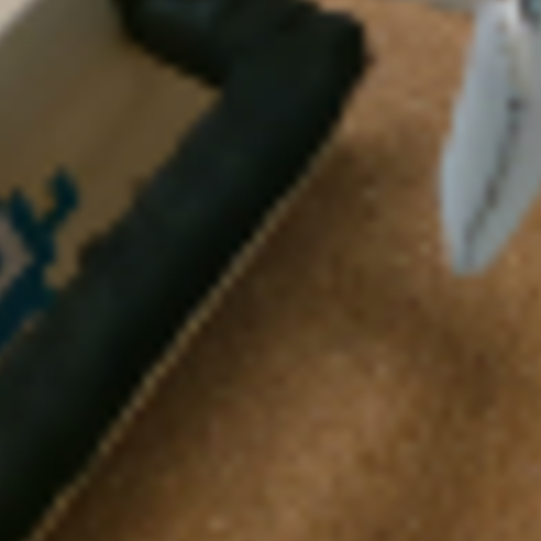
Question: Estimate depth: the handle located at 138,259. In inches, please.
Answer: Roughly 10.6 in.

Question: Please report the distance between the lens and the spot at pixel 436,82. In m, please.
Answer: The spot at pixel 436,82 sits about 0.501 m away.

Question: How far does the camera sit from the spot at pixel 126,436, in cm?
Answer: The camera is 43.4 cm from the spot at pixel 126,436.

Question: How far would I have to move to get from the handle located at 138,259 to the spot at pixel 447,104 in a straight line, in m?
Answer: They're about 0.256 m apart.

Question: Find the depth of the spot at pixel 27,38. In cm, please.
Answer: It's roughly 31.2 cm from the lens.

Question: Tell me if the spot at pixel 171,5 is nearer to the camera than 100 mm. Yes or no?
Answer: No

